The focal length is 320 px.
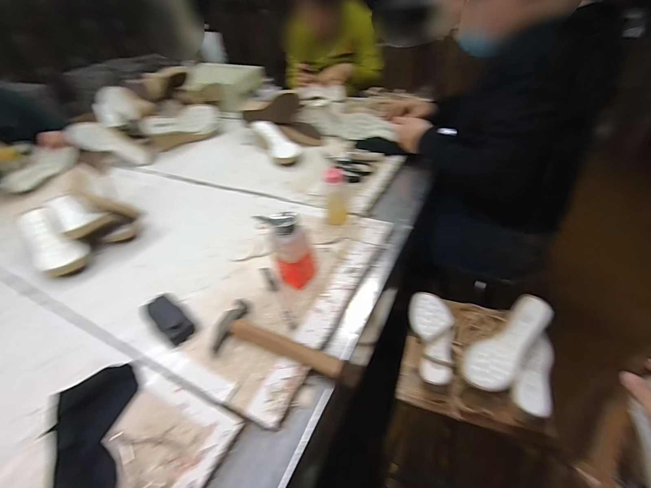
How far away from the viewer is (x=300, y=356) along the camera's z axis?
454 millimetres

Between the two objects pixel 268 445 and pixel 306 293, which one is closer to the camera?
pixel 268 445

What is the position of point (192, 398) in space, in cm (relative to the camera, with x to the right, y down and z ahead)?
(-18.0, 20.9, 43.3)

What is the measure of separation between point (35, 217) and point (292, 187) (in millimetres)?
587

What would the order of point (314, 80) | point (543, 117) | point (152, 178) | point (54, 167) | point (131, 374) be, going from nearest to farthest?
point (131, 374) → point (543, 117) → point (152, 178) → point (54, 167) → point (314, 80)

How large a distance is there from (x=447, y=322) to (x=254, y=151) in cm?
72.8

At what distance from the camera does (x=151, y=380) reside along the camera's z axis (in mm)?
454

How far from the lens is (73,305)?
0.600m

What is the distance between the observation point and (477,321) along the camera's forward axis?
0.680 metres

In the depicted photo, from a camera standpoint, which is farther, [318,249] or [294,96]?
[294,96]

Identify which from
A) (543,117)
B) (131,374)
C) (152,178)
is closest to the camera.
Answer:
(131,374)

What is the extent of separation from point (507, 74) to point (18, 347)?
1.040m

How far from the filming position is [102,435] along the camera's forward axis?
0.403m

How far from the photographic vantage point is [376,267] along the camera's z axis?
59.9 centimetres

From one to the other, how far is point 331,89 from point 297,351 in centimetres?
111.0

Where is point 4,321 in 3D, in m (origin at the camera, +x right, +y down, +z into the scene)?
(-0.585, 0.141, 0.584)

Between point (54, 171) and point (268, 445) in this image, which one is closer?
point (268, 445)

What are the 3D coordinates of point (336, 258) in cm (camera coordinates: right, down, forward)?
(2.1, 2.8, 59.9)

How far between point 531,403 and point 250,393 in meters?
0.457

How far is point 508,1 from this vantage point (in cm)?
66.1

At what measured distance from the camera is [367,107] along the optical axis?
1105 mm

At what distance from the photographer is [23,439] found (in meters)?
0.410

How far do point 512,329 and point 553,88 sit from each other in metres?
0.496
